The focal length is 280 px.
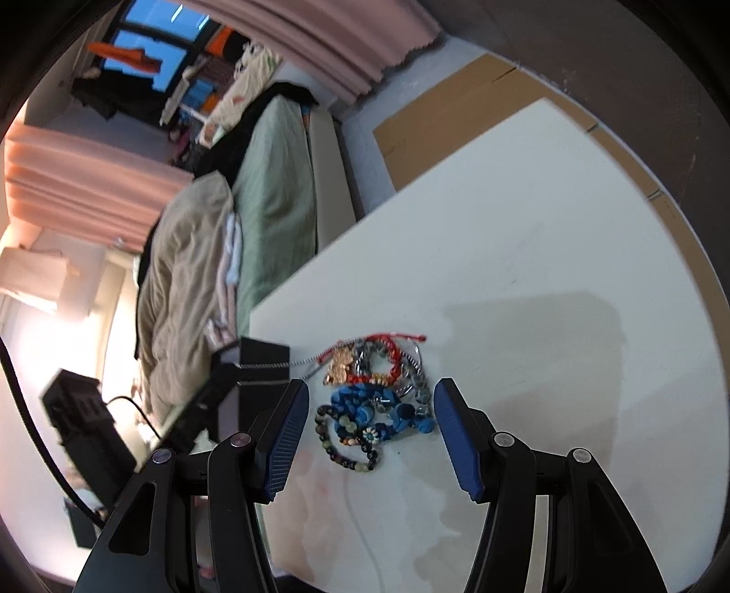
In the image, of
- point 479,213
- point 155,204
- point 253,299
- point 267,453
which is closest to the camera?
point 267,453

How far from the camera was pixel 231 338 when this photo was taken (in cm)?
41.4

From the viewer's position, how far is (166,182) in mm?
1356

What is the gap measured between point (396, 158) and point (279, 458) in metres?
1.067

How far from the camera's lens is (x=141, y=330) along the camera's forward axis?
0.752 meters

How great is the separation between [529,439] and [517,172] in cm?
16.9

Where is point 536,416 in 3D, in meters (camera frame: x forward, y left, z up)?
(0.124, -0.090, -0.055)

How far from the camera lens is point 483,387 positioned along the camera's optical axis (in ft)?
0.492

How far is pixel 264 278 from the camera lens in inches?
18.23

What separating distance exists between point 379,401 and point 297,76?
1.584 meters

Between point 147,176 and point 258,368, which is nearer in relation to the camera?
point 258,368

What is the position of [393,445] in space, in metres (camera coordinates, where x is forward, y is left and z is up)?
(0.182, -0.018, -0.093)

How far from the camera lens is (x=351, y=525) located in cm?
18.6

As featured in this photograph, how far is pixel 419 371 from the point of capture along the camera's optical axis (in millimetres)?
182

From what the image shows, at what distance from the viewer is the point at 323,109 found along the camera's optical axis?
1179 mm

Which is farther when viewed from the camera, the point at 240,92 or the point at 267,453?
the point at 240,92

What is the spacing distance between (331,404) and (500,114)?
3.060 ft
